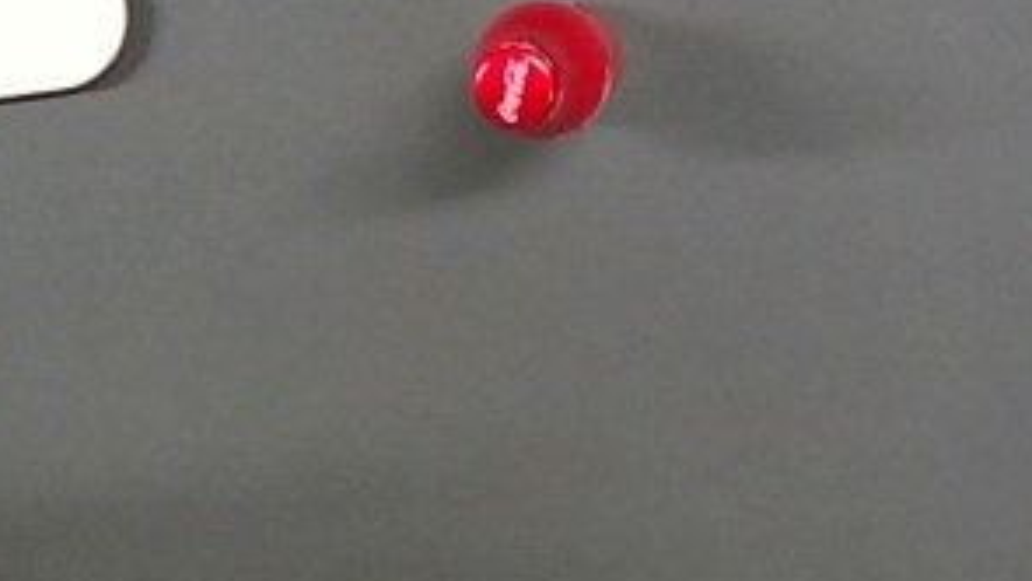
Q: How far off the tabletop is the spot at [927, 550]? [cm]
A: 0.0 centimetres
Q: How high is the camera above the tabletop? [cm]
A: 61.7 centimetres
